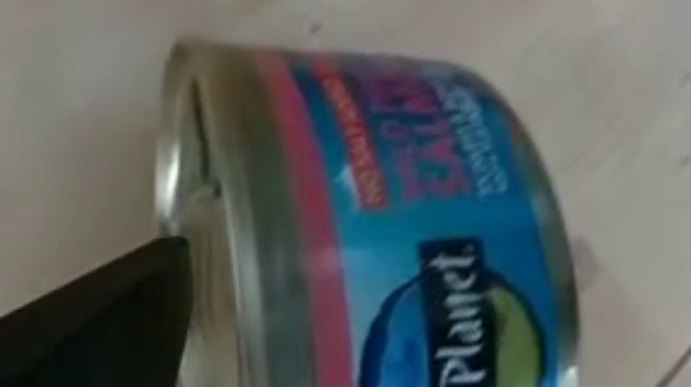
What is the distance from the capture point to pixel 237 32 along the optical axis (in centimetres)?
16.4

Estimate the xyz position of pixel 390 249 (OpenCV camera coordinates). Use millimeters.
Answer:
(5, 6, 92)

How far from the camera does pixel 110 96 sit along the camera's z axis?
15.8cm

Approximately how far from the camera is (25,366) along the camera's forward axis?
0.237 ft

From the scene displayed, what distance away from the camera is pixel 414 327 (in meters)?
0.091

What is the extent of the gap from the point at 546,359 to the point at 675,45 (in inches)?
4.93

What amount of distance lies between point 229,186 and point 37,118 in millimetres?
81

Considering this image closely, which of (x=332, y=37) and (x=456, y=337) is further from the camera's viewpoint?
(x=332, y=37)

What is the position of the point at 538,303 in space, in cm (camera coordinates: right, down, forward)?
(2.4, 1.3, 9.7)

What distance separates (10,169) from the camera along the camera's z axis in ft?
0.506

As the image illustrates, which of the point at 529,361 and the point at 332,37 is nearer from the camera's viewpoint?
the point at 529,361

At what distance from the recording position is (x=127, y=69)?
15.9cm

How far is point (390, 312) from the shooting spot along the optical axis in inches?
3.54

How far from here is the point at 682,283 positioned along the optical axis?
0.196 metres

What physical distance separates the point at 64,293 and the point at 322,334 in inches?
1.12

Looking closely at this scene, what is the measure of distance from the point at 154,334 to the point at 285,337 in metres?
0.019

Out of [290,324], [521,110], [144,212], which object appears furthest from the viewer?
[521,110]

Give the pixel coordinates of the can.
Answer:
(358, 295)
